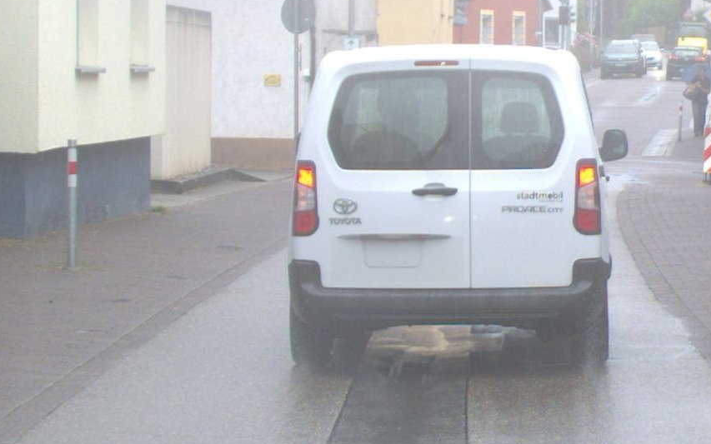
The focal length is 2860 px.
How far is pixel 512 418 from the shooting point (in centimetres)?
1411

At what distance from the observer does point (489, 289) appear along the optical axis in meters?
15.1

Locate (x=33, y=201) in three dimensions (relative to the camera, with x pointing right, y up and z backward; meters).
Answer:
(-3.01, 0.20, -26.91)

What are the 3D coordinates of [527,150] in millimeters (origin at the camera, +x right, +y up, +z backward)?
(905, 375, -15026)

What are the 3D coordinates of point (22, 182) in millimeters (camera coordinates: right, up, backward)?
(-3109, 377, -26926)

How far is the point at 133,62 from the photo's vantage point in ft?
98.6

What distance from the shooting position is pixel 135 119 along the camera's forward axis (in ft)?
99.3

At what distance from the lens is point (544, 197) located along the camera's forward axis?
15.0 meters

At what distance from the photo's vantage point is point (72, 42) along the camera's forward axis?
1061 inches

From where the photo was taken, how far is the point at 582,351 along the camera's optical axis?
15.4 m

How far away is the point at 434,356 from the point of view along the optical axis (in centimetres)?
1506

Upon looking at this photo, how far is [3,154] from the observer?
26862 mm
